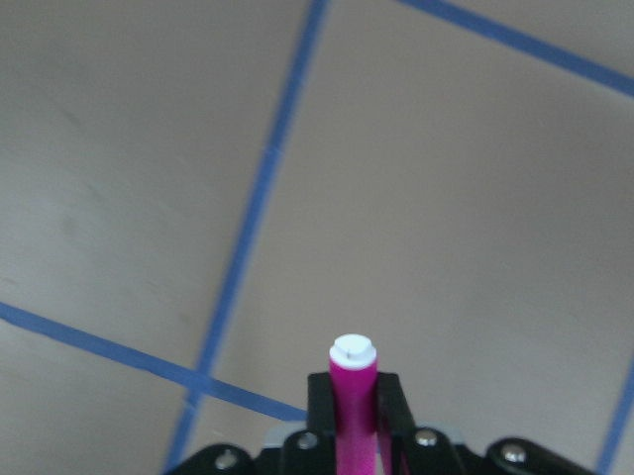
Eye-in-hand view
lens-to-point at [424, 261] distance: 26.2 centimeters
sensor-to-point at [62, 116] distance: 25.3 centimeters
the point at [172, 441] camera range: 26.5 centimeters
the point at [259, 228] observed depth: 25.9 centimeters
